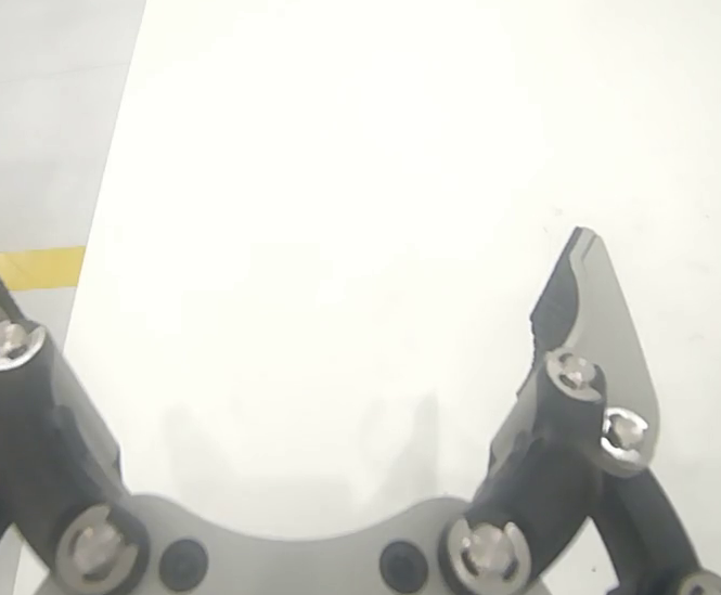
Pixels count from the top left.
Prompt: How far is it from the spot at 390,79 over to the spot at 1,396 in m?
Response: Around 0.359m, point to point.

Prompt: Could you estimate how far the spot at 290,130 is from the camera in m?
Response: Maybe 0.360m.

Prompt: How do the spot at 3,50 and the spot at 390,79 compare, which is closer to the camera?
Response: That would be the spot at 390,79.

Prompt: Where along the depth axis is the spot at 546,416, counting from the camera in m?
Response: Maybe 0.086m.

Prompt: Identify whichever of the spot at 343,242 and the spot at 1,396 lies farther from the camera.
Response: My answer is the spot at 343,242.

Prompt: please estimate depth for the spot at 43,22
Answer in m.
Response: Looks like 1.535m.

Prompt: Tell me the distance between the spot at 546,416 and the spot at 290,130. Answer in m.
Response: 0.316m or so.

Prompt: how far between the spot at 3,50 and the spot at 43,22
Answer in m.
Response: Best guess: 0.168m.

